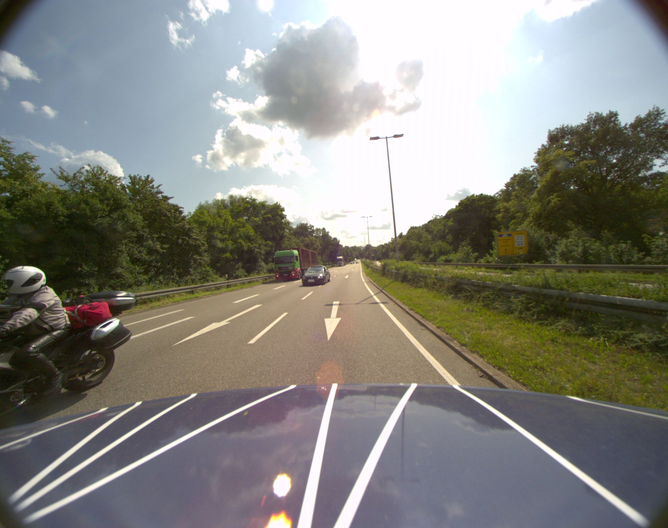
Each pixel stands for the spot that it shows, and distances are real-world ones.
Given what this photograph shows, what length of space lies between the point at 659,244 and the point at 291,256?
27327 mm

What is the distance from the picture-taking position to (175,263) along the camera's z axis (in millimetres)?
18024

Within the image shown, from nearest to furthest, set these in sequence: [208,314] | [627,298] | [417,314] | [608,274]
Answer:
[627,298]
[417,314]
[208,314]
[608,274]

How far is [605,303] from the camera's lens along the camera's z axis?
357cm

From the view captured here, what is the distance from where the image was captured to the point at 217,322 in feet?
24.5

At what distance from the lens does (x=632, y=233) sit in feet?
72.9

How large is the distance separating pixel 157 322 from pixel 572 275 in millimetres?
21814

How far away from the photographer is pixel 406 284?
13060 mm

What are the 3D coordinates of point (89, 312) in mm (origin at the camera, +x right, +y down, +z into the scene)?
(-3460, 643, 3297)

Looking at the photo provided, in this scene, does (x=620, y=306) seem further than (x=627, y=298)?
No

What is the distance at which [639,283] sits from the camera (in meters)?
11.1

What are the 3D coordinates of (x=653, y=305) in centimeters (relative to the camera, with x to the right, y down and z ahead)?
(419, 51, 309)

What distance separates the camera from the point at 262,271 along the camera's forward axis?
114ft

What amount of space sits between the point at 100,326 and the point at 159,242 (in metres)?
18.1

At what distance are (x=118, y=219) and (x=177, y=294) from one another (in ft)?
15.9

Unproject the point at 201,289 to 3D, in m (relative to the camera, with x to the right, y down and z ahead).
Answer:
(-8.58, 1.47, 15.07)

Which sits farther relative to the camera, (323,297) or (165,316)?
(323,297)

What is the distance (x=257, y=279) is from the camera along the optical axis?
939 inches

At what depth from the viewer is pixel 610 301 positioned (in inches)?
142

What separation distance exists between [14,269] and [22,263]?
0.33 metres

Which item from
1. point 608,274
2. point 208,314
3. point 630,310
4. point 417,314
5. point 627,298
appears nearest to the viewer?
point 630,310

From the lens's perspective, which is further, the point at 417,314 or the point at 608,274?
the point at 608,274

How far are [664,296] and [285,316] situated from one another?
774 centimetres
